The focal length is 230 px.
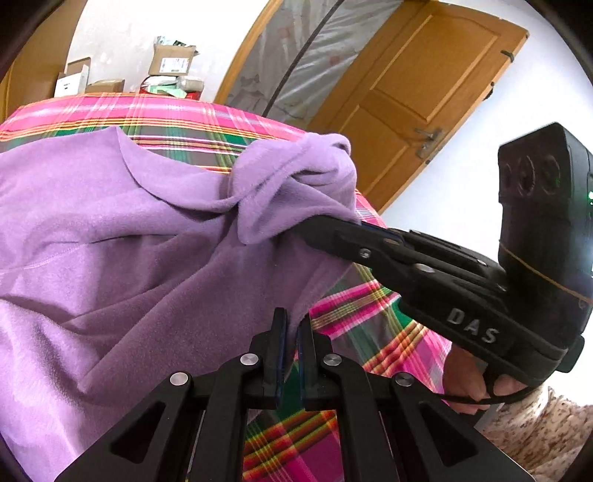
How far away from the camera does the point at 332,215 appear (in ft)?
0.40

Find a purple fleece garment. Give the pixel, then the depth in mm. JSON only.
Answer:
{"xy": [111, 237], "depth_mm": 134}

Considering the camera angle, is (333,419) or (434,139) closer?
(333,419)

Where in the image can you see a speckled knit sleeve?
(538, 426)

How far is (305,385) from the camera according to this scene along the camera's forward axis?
0.230 ft

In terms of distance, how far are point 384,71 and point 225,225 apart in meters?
1.52

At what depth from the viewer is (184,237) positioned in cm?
16.5

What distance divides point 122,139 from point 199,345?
0.23m

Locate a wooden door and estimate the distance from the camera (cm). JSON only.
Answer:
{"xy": [418, 92], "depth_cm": 83.6}

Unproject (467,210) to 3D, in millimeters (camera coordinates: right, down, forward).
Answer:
(883, -231, 918)

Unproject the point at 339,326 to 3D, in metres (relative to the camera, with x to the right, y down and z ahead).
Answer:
(0.042, 0.068, 0.208)

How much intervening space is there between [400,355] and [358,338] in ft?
0.22

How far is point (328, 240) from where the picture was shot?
0.387ft

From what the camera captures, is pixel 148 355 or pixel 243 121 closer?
pixel 148 355

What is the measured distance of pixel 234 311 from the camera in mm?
156

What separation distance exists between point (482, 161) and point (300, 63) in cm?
130.2

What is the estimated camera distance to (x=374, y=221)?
0.39m

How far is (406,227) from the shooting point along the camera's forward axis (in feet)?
4.01

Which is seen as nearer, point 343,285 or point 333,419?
point 333,419

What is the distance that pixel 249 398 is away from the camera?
6.5 centimetres
